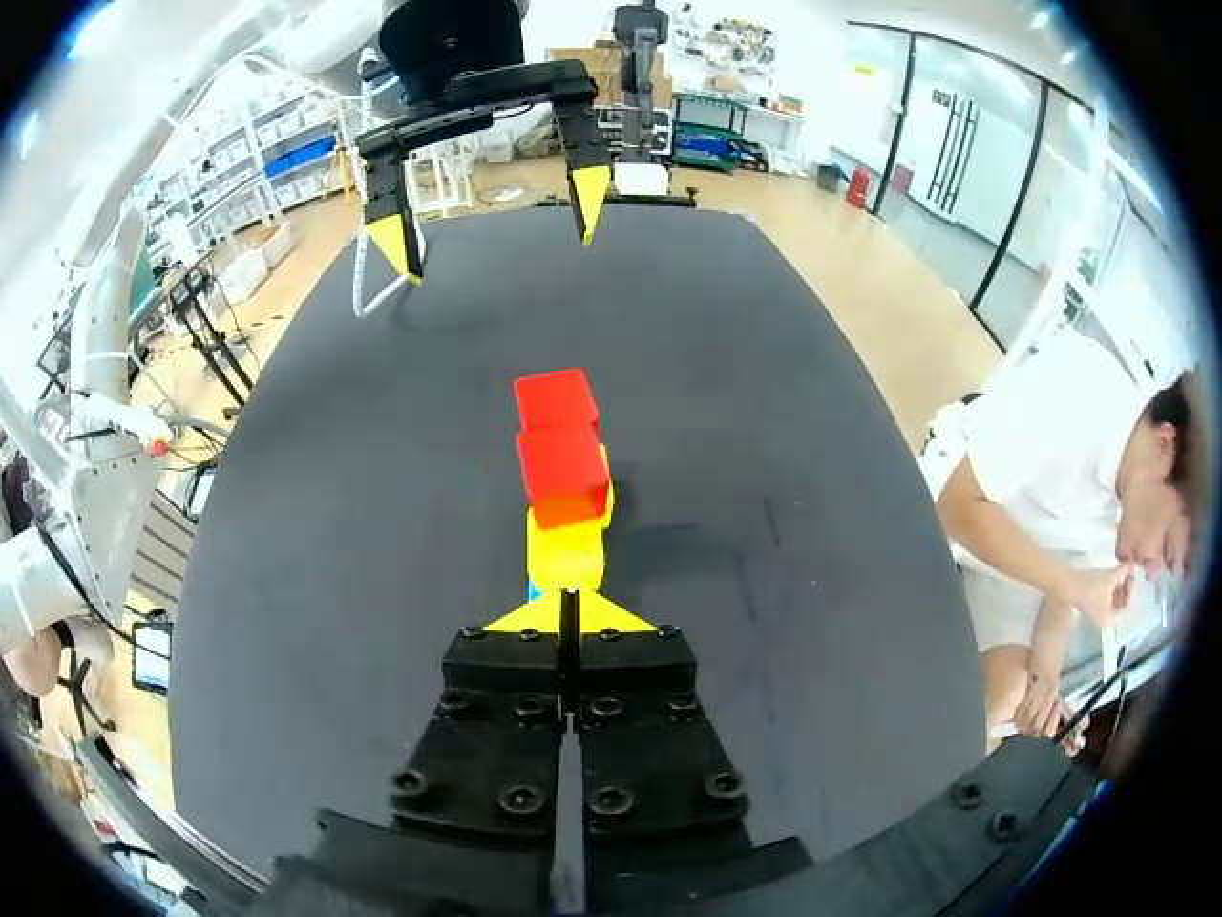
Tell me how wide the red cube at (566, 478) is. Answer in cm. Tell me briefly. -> Roughly 3.0 cm.
